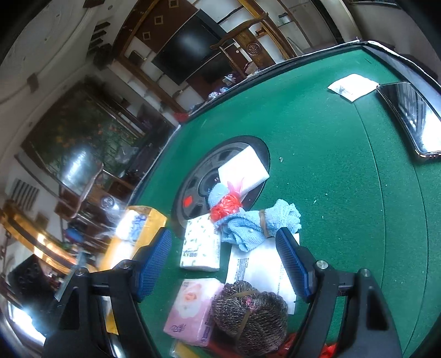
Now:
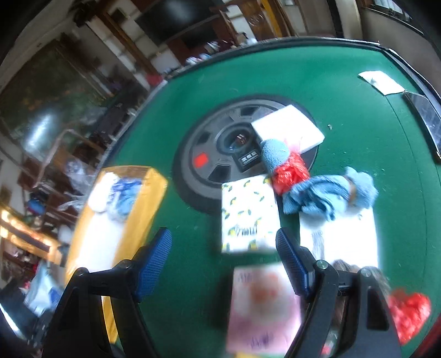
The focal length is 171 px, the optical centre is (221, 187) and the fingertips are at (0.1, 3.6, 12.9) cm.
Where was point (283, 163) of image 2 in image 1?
[216, 204]
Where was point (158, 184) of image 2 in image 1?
[159, 219]
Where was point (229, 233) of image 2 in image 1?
[184, 255]
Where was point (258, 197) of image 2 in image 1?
[202, 230]
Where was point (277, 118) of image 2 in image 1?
[235, 161]
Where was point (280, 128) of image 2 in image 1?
[235, 170]
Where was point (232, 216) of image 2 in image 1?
[187, 243]
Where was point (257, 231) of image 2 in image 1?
[197, 254]
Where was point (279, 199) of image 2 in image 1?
[219, 231]
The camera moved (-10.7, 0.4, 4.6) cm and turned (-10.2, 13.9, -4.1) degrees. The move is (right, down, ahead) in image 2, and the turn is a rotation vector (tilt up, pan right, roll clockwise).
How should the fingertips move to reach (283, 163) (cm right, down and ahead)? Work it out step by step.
In image 1: (216, 204)
Lens distortion: small
With the camera's turn undone = (216, 204) rotated by (10.2, -13.9, 4.1) degrees = (173, 171)
Parallax in x = 173 - 283 = -110 px
Pixels from centre = 173 - 221 = -48 px
Depth = (focal length * move right - pixels from centre * move ahead) / parallax = (171 * (-10.7) - (-48) * 4.6) / (-110) = (-1829.7 - (-220.8)) / (-110) = -1608.9 / (-110) = 14.6 cm
Right of the camera ≈ 5.6 cm
Down from the camera ≈ -2.1 cm
Offset = (right, down, depth) - fingertips = (5.6, -2.1, 14.6) - (0.1, 3.6, 12.9) = (5.5, -5.7, 1.7) cm
Would the fingertips close on that exact spot? no
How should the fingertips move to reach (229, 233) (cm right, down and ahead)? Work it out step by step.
In image 1: (184, 255)
Lens distortion: small
With the camera's turn undone = (184, 255) rotated by (10.2, -13.9, 4.1) degrees = (137, 222)
Parallax in x = 137 - 229 = -92 px
Pixels from centre = 137 - 221 = -84 px
Depth = (focal length * move right - pixels from centre * move ahead) / parallax = (171 * (-10.7) - (-84) * 4.6) / (-92) = (-1829.7 - (-386.4)) / (-92) = -1443.3 / (-92) = 15.7 cm
Right of the camera ≈ 0.7 cm
Down from the camera ≈ 4.4 cm
Offset = (right, down, depth) - fingertips = (0.7, 4.4, 15.7) - (0.1, 3.6, 12.9) = (0.6, 0.8, 2.8) cm
Would the fingertips close on that exact spot? no
